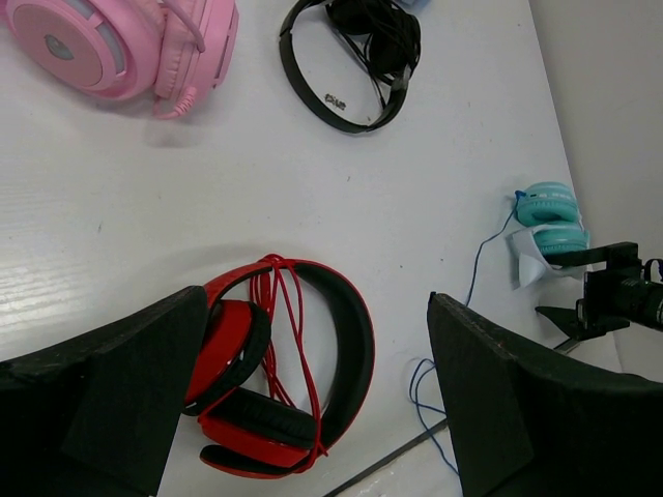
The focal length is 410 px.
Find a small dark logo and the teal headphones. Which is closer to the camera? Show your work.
Small dark logo: pixel (56, 47), depth ≈ 25.1 cm
Teal headphones: pixel (549, 202), depth ≈ 58.8 cm
Comparison: 25.1 < 58.8
Answer: small dark logo
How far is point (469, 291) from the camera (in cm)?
54.1
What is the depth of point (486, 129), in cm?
62.5
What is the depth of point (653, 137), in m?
0.68
